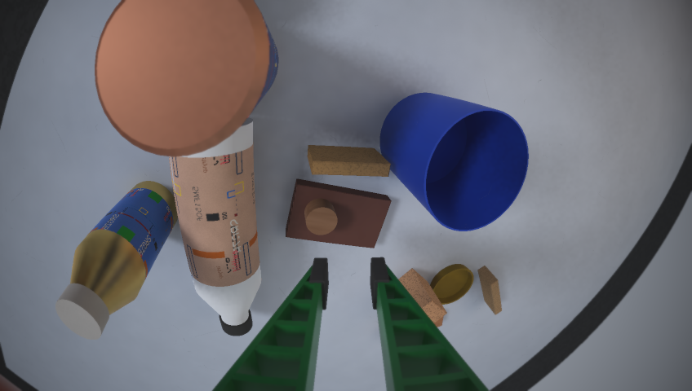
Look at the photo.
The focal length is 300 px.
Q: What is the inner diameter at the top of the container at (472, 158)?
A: Roughly 8 cm.
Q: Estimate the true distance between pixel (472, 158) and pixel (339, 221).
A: Roughly 12 cm.
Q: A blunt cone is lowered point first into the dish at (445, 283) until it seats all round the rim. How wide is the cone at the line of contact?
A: Roughly 5 cm.
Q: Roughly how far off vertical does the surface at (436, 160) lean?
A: Roughly 90 degrees.
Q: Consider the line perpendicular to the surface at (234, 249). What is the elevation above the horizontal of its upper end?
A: Roughly 58 degrees.
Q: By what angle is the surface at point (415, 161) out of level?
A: Roughly 90 degrees.
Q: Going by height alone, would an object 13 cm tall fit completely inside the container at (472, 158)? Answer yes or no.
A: No.
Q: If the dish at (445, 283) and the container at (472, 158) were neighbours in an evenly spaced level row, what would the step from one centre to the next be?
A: Roughly 18 cm.
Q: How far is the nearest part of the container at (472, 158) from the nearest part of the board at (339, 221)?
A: Roughly 2 cm.
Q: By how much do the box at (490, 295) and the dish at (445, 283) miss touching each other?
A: Roughly 1 cm.
